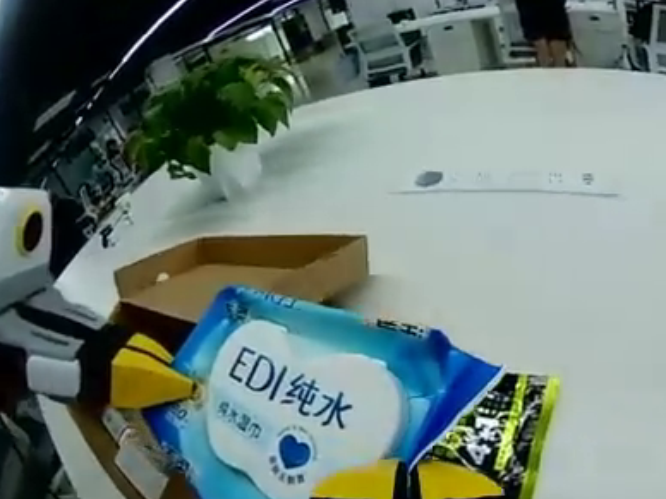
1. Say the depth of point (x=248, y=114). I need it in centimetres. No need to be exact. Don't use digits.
sixty-seven centimetres
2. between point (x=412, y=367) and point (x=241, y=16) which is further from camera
point (x=241, y=16)
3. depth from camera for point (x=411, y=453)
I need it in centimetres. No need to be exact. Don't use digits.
eleven centimetres
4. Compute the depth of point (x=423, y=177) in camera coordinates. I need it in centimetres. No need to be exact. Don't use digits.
forty-nine centimetres
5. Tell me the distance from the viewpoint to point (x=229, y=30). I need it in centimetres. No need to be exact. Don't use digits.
five hundred forty-seven centimetres
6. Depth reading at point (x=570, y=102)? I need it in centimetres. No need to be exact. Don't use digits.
fifty-three centimetres
